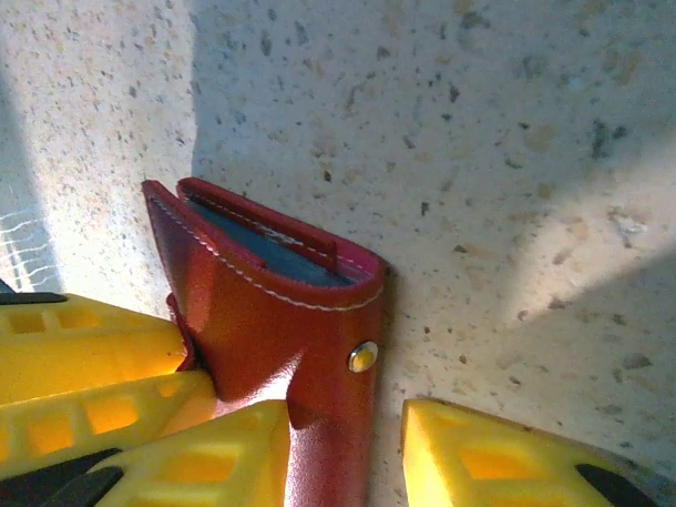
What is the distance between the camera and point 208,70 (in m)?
0.098

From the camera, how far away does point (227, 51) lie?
0.091m

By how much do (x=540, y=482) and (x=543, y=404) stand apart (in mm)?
17

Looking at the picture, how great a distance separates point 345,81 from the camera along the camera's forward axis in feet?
0.243

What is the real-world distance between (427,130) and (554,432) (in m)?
0.055

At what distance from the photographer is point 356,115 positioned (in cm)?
7.6

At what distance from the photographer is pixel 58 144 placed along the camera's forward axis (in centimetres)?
18.9

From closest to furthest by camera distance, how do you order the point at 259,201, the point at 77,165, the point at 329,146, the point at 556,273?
the point at 556,273
the point at 329,146
the point at 259,201
the point at 77,165

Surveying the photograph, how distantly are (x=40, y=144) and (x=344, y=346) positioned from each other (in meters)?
0.203

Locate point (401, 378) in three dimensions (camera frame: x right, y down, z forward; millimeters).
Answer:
(14, 27, 94)

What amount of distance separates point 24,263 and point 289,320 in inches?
15.31

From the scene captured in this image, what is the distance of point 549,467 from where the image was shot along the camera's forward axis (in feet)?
0.202

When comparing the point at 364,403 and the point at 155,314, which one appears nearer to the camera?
the point at 364,403

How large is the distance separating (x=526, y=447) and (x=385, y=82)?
6.2 cm

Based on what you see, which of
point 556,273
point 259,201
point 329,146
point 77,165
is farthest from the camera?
point 77,165

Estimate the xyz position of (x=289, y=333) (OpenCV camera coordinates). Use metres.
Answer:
(-0.009, 0.015, 0.082)

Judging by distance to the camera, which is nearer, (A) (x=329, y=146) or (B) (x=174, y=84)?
(A) (x=329, y=146)

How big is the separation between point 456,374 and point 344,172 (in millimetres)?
44

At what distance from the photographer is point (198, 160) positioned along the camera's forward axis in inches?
4.54

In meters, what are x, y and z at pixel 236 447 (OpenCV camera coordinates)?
(-0.016, 0.031, 0.069)

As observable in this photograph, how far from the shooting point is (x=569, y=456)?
6.5 centimetres

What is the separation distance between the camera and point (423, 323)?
84 mm

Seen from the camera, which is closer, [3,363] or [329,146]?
[329,146]
